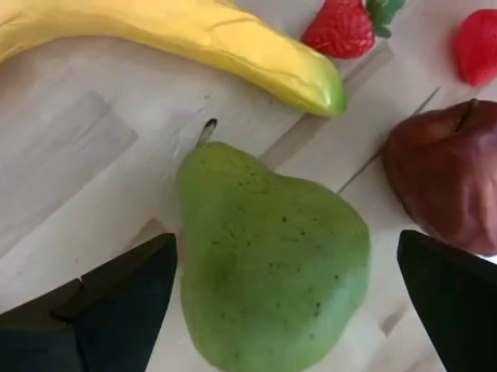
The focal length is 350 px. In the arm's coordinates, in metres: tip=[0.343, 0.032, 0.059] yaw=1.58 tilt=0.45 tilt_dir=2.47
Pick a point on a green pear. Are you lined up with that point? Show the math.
Green pear: at (270, 269)
Going straight down, the gripper lands at: (296, 252)
Gap right in the picture ≈ -0.009 m
Gap up in the picture ≈ -0.005 m
Picture right, in the arm's axes = (cos(yaw), sin(yaw)) = (cos(1.58), sin(1.58)) = (-0.009, 1.000)
Picture up, in the arm's axes = (-sin(yaw), cos(yaw)) = (-1.000, -0.009)
Move = gap right × picture right + gap up × picture up = -0.009 × (-0.009, 1.000) + (-0.005) × (-1.000, -0.009) = (0.005, -0.009) m
New position = tip + move = (0.343, 0.032) + (0.005, -0.009) = (0.348, 0.023) m
Length of the move = √(0.005² + (-0.009)²) = 0.010 m
Lined up (within 0.02 m)? 0.010 < 0.02, so yes
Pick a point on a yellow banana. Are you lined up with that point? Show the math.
Yellow banana: at (140, 21)
Going straight down, the gripper lands at: (296, 252)
Gap right in the picture ≈ -0.047 m
Gap up in the picture ≈ 0.080 m
Picture right, in the arm's axes = (cos(yaw), sin(yaw)) = (cos(1.58), sin(1.58)) = (-0.009, 1.000)
Picture up, in the arm's axes = (-sin(yaw), cos(yaw)) = (-1.000, -0.009)
Move = gap right × picture right + gap up × picture up = -0.047 × (-0.009, 1.000) + 0.080 × (-1.000, -0.009) = (-0.080, -0.048) m
New position = tip + move = (0.343, 0.032) + (-0.080, -0.048) = (0.263, -0.016) m
Length of the move = √((-0.080)² + (-0.048)²) = 0.093 m
Lined up (within 0.02 m)? 0.093 ≥ 0.02, so no
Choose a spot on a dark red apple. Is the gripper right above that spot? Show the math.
Dark red apple: at (460, 171)
Going straight down, the gripper lands at: (296, 252)
Gap right in the picture ≈ 0.081 m
Gap up in the picture ≈ 0.026 m
Picture right, in the arm's axes = (cos(yaw), sin(yaw)) = (cos(1.58), sin(1.58)) = (-0.009, 1.000)
Picture up, in the arm's axes = (-sin(yaw), cos(yaw)) = (-1.000, -0.009)
Move = gap right × picture right + gap up × picture up = 0.081 × (-0.009, 1.000) + 0.026 × (-1.000, -0.009) = (-0.027, 0.081) m
New position = tip + move = (0.343, 0.032) + (-0.027, 0.081) = (0.316, 0.113) m
Length of the move = √((-0.027)² + 0.081²) = 0.085 m
Lined up (within 0.02 m)? 0.085 ≥ 0.02, so no
